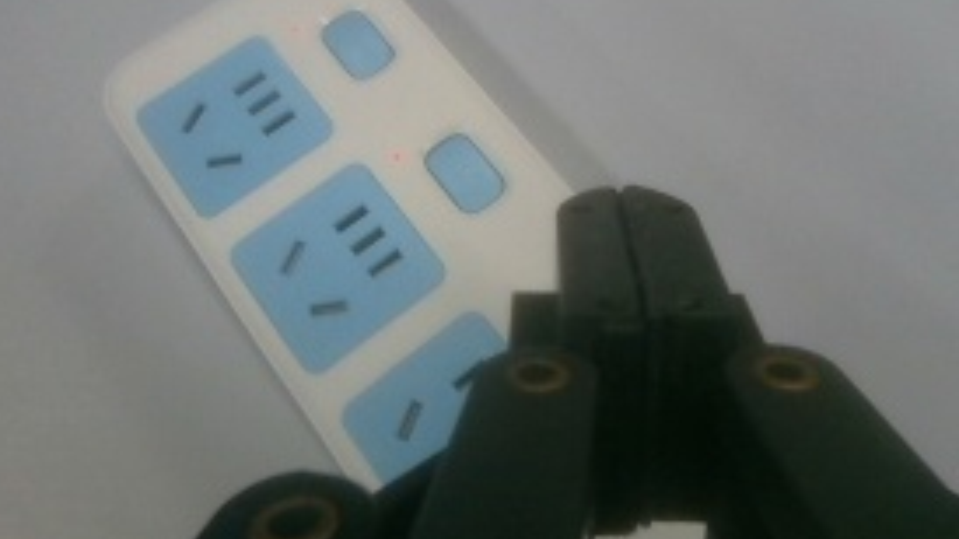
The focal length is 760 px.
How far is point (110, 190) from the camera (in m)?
0.19
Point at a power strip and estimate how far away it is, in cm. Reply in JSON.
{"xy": [337, 215], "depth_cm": 16.2}
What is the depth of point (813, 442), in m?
0.06
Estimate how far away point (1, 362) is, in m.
0.18
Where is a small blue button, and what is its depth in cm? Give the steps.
Pixel: (463, 169)
Edge pixels: (439, 141), (493, 206)
Apparent size = sqrt((493 - 439)^2 + (206 - 141)^2) = 85 px
Physical size: about 1.9 cm
Depth = focal length * physical size / apparent size = 760 * 1.9 / 85 = 17.0 cm
